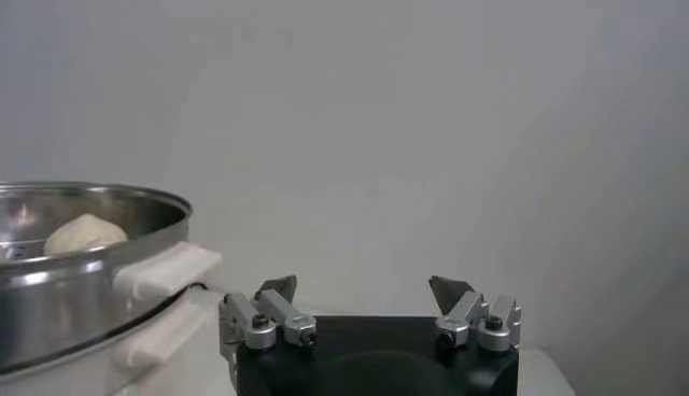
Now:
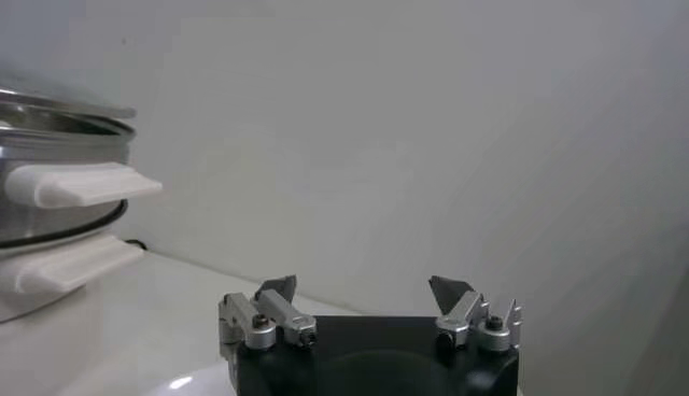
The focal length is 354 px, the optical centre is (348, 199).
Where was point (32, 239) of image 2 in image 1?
[133, 322]
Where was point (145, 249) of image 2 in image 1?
[206, 289]
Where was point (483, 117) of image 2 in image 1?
[500, 129]
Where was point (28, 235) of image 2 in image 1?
[130, 319]
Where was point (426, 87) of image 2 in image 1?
[441, 109]
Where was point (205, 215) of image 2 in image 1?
[253, 253]
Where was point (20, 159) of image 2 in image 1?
[118, 264]
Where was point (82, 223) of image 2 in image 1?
[165, 298]
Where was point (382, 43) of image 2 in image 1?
[393, 74]
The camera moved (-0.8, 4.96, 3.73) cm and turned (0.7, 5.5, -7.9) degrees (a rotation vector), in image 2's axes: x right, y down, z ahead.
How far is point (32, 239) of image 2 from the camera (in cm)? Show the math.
Match in image 1: (133, 322)
Lens distortion: small
With the camera's turn undone = (133, 322) rotated by (-0.7, -5.5, 7.9) degrees = (66, 300)
Shift in y = 300 − 239 = 61 px
Pixels from centre = 300 − 199 = 101 px
Depth = (focal length × move down − pixels from centre × move ahead) / shift = (354 × 4.96 − 101 × 3.73) / 61 = (1755.84 − 376.73) / 61 = 1379.11 / 61 = 22.6 cm
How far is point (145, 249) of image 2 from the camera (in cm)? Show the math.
Match in image 1: (206, 289)
Lens distortion: small
With the camera's turn undone = (206, 289) rotated by (-0.7, -5.5, 7.9) degrees = (152, 274)
Shift in y = 274 − 249 = 25 px
Pixels from centre = 274 − 199 = 75 px
Depth = (focal length × move down − pixels from centre × move ahead) / shift = (354 × 4.96 − 75 × 3.73) / 25 = (1755.84 − 279.75) / 25 = 1476.09 / 25 = 59.0 cm
